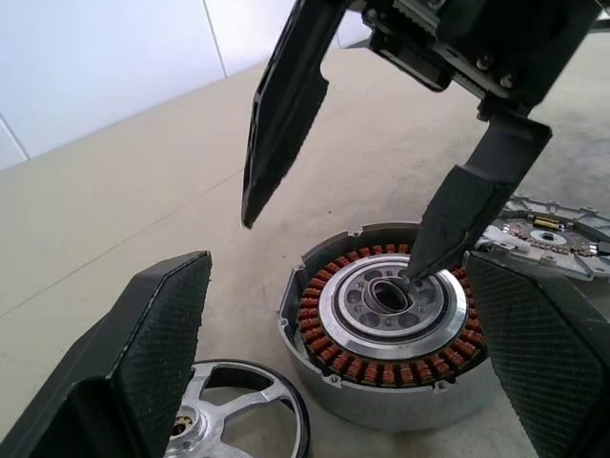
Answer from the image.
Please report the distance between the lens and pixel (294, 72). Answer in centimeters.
11.1 cm
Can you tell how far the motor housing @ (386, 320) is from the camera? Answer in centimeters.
15.4 cm
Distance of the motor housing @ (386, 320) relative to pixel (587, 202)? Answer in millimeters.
162 mm
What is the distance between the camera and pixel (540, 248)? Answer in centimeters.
18.4 cm
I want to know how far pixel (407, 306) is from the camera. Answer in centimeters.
15.8 cm
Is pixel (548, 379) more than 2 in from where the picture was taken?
Yes
